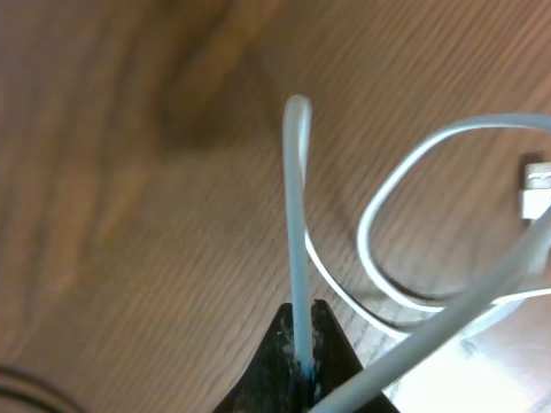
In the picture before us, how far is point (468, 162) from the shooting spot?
6.80 inches

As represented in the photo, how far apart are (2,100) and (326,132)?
0.159 m

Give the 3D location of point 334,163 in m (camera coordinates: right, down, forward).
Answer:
(0.029, -0.021, 0.180)

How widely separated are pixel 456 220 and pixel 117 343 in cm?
18.3

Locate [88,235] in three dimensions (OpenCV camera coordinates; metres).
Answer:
(-0.093, 0.015, 0.192)

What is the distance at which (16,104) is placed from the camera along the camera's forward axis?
18.7cm

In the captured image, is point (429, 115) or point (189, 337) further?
point (189, 337)

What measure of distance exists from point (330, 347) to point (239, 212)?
11.9 cm

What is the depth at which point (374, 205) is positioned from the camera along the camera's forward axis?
17.9cm

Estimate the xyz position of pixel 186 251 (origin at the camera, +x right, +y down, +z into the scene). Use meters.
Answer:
(-0.044, 0.023, 0.189)

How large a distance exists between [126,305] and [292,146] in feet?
0.384

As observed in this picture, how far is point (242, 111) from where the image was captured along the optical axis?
0.179 m

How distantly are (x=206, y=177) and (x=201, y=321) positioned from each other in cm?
7.4

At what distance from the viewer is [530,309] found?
18.1cm

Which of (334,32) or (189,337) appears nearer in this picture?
(334,32)

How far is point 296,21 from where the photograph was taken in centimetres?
17.2

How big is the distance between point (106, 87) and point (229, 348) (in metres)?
0.143

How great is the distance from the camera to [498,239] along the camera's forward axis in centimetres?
17.6

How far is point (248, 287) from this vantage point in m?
0.189

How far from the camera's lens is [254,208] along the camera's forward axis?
0.607ft

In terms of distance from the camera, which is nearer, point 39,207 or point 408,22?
point 408,22
